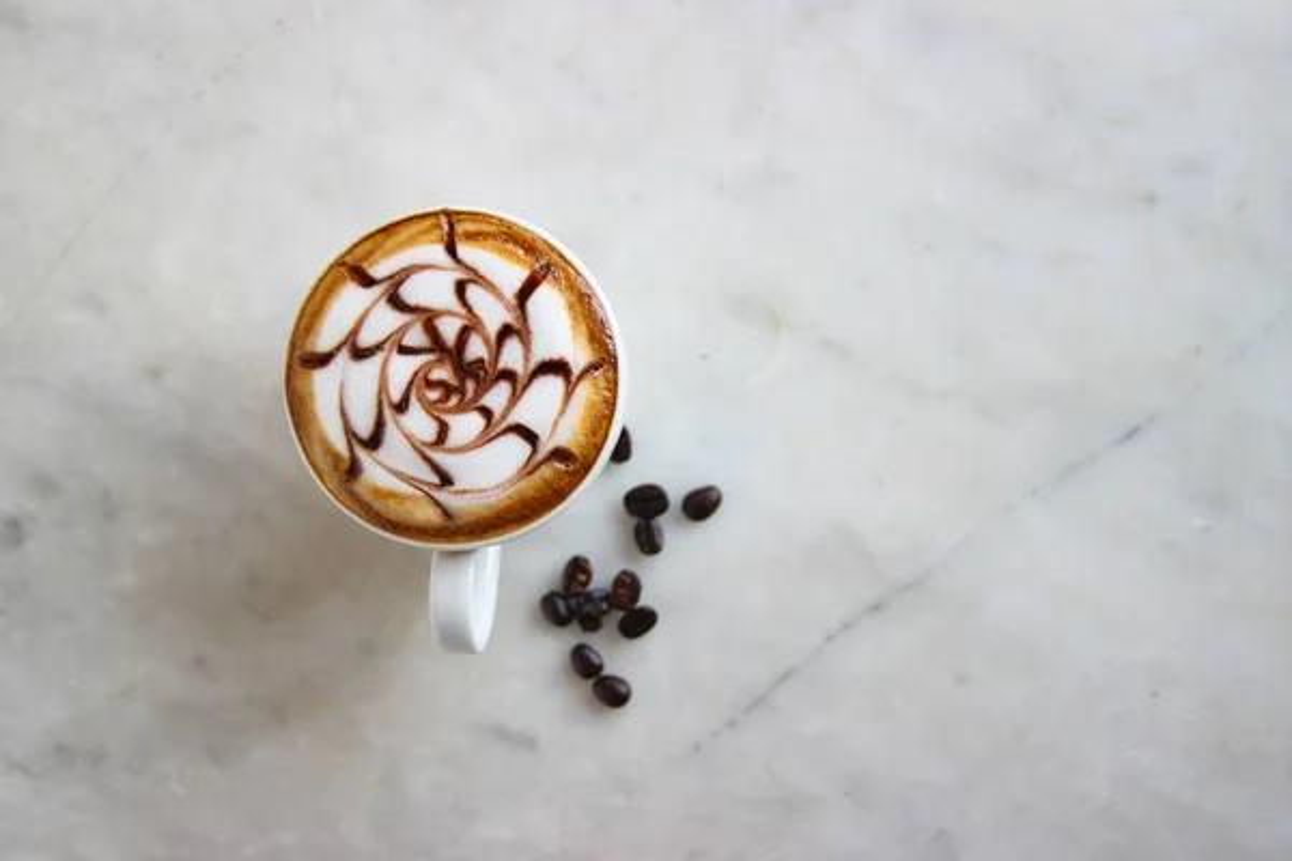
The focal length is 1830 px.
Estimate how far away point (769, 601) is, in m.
0.560
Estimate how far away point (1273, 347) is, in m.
0.552
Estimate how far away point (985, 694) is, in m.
0.560
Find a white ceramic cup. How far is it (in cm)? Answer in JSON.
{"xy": [483, 560], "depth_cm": 51.7}
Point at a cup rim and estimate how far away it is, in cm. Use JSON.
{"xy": [601, 455], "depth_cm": 48.6}
